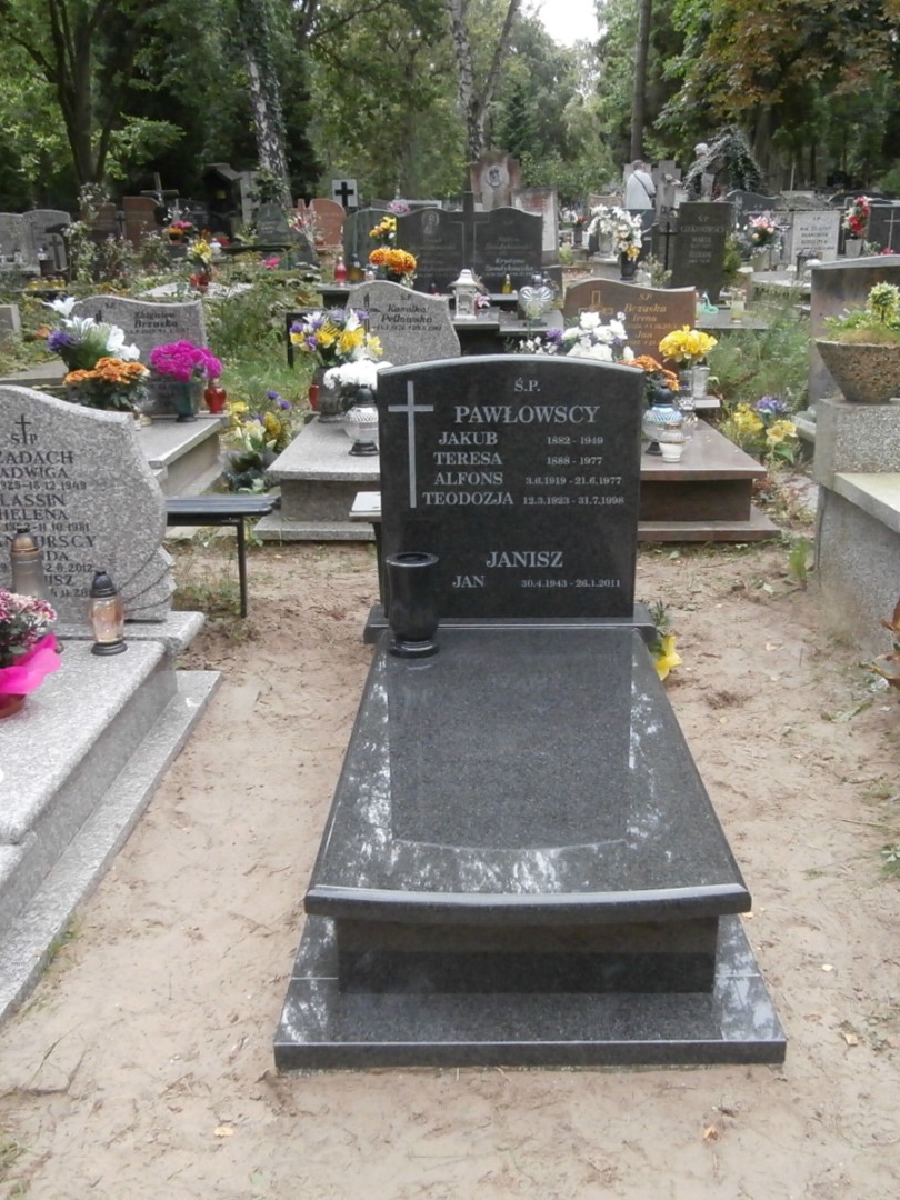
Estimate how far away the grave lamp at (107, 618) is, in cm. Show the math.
Edge pixels: (104, 571), (109, 654)
Real size ≈ 27.1 cm
Size in pixels = √((109 - 104)² + (654 - 571)²) = 83 px
Focal length ≈ 1110 px
Distance = focal length × real size / size in pixels = 1110 × 27.1 / 83 = 362.4 cm
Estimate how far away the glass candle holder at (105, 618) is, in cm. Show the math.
Edge pixels: (104, 571), (108, 655)
Real size ≈ 27.2 cm
Size in pixels = √((108 - 104)² + (655 - 571)²) = 84 px
Distance = focal length × real size / size in pixels = 1110 × 27.2 / 84 = 359.4 cm
